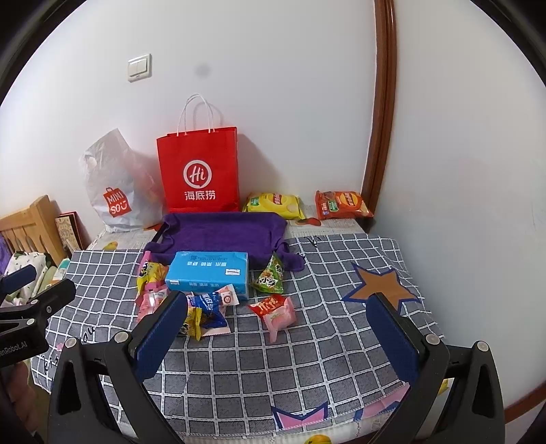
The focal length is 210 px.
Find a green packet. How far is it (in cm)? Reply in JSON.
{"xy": [270, 279], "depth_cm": 39.5}
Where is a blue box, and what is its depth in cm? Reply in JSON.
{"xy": [200, 272], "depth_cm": 36.4}
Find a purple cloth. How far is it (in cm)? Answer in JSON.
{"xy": [255, 233], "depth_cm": 56.9}
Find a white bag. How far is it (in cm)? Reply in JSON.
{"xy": [126, 196], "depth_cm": 49.6}
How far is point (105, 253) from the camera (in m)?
0.439
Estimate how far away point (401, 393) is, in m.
0.212
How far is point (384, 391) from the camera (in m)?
0.222
